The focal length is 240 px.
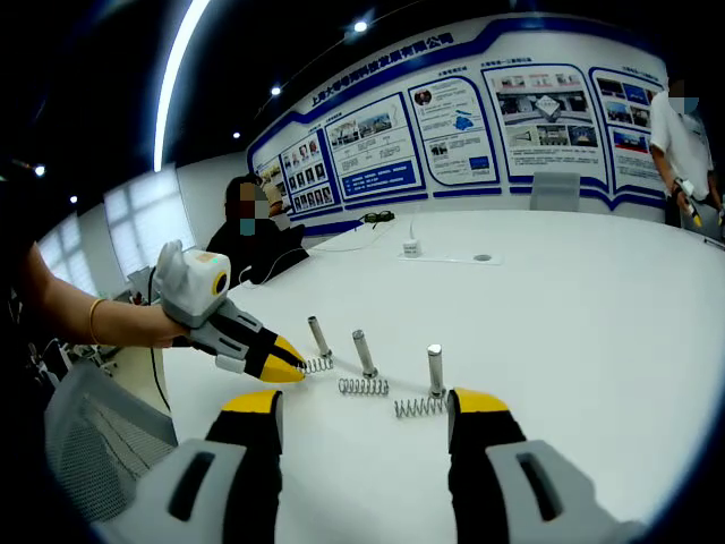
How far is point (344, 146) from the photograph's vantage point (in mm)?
2555

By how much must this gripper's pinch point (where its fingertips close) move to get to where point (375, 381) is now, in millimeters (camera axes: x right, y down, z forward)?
(5, 44, 107)

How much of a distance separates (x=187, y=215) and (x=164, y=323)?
4.70 metres

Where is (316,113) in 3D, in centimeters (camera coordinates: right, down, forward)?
(-66.3, -219.4, 254.1)

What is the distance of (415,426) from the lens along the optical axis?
0.17 metres

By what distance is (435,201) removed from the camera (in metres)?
2.23

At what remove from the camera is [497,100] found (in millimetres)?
1333

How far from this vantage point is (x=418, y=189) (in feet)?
7.50

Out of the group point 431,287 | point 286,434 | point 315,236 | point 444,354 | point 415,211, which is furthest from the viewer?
point 315,236

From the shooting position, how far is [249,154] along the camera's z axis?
3920 mm

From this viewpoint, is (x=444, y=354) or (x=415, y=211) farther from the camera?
(x=415, y=211)

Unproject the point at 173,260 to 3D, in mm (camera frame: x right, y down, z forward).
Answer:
(-175, -18, 163)

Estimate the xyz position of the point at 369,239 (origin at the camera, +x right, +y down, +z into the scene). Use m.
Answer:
(0.011, -0.146, 0.852)

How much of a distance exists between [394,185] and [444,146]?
0.72m

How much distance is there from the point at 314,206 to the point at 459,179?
221.4 cm

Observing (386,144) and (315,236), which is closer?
(386,144)

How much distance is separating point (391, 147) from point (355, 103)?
729 millimetres

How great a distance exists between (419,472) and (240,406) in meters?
0.14

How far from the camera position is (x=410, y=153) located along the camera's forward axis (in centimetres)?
212.6

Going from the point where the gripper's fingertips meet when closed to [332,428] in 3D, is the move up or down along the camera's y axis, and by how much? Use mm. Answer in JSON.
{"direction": "down", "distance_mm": 77}

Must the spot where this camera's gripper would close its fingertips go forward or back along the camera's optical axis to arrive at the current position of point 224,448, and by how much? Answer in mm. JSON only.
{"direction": "back", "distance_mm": 74}

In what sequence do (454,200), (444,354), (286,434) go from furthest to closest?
(454,200) > (444,354) > (286,434)

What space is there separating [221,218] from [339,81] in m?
3.34

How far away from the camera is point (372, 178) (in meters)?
2.57

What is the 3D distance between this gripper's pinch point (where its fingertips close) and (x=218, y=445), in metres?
0.09

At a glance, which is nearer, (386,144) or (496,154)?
(496,154)

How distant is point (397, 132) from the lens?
2.08m
